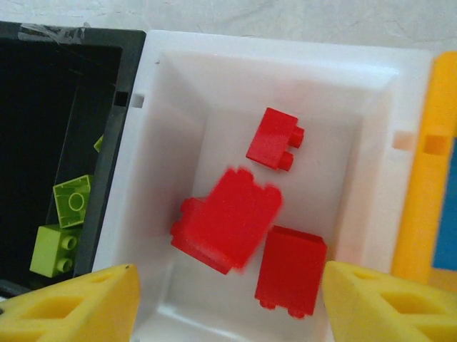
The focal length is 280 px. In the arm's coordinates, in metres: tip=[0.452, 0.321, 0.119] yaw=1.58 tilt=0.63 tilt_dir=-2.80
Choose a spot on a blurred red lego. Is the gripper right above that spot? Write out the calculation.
Blurred red lego: at (231, 217)
Going straight down, the gripper lands at: (255, 251)
Gap right in the picture: about -0.012 m
Gap up in the picture: about 0.018 m
Picture right, in the arm's axes = (cos(yaw), sin(yaw)) = (cos(1.58), sin(1.58)) = (-0.009, 1.000)
Picture up, in the arm's axes = (-sin(yaw), cos(yaw)) = (-1.000, -0.009)
Move = gap right * picture right + gap up * picture up = -0.012 * (-0.009, 1.000) + 0.018 * (-1.000, -0.009) = (-0.018, -0.012) m
Target = tip + move = (0.452, 0.321) + (-0.018, -0.012) = (0.434, 0.309) m
Distance to move = sqrt((-0.018)^2 + (-0.012)^2) = 0.022 m
Lined up (within 0.02 m)? 0.022 >= 0.02, so no
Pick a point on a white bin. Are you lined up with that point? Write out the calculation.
White bin: at (178, 92)
Going straight down, the gripper lands at: (255, 251)
Gap right in the picture: about -0.036 m
Gap up in the picture: about 0.086 m
Picture right, in the arm's axes = (cos(yaw), sin(yaw)) = (cos(1.58), sin(1.58)) = (-0.009, 1.000)
Picture up, in the arm's axes = (-sin(yaw), cos(yaw)) = (-1.000, -0.009)
Move = gap right * picture right + gap up * picture up = -0.036 * (-0.009, 1.000) + 0.086 * (-1.000, -0.009) = (-0.086, -0.037) m
Target = tip + move = (0.452, 0.321) + (-0.086, -0.037) = (0.366, 0.284) m
Distance to move = sqrt((-0.086)^2 + (-0.037)^2) = 0.094 m
Lined up (within 0.02 m)? 0.094 >= 0.02, so no
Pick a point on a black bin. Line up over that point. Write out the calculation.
Black bin: at (57, 107)
Going straight down, the gripper lands at: (255, 251)
Gap right in the picture: about -0.157 m
Gap up in the picture: about 0.105 m
Picture right, in the arm's axes = (cos(yaw), sin(yaw)) = (cos(1.58), sin(1.58)) = (-0.009, 1.000)
Picture up, in the arm's axes = (-sin(yaw), cos(yaw)) = (-1.000, -0.009)
Move = gap right * picture right + gap up * picture up = -0.157 * (-0.009, 1.000) + 0.105 * (-1.000, -0.009) = (-0.104, -0.158) m
Target = tip + move = (0.452, 0.321) + (-0.104, -0.158) = (0.348, 0.163) m
Distance to move = sqrt((-0.104)^2 + (-0.158)^2) = 0.189 m
Lined up already (within 0.02 m)? 0.189 >= 0.02, so no
